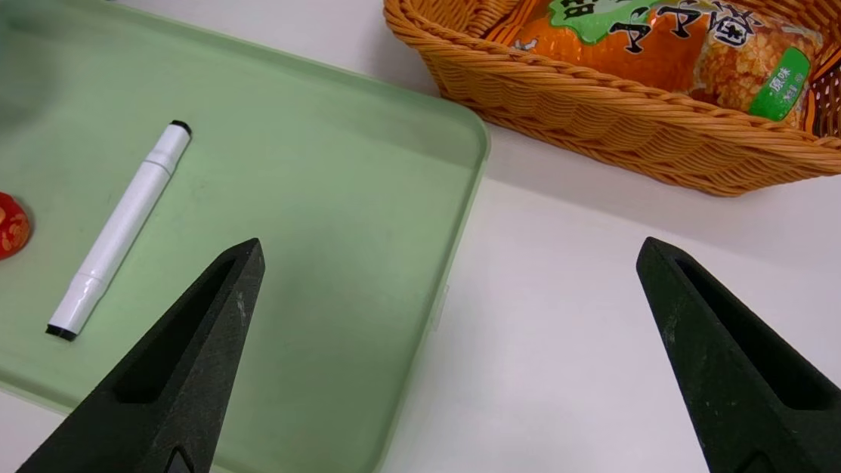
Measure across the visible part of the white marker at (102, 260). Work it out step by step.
True span ≈ 15.0 cm
Edge pixels: (58, 336), (184, 123)
Span in pixels = sqrt((184 - 58)^2 + (336 - 123)^2) = 247 px
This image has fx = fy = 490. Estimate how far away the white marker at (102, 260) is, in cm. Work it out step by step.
Depth = focal length * true span / span in pixels = 490 * 15.0 / 247 = 29.8 cm
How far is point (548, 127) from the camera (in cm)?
32.8
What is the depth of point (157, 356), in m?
0.080
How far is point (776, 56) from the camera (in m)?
0.268
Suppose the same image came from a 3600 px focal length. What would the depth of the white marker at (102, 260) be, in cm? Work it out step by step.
Depth = focal length * true span / span in pixels = 3600 * 15.0 / 247 = 218.6 cm
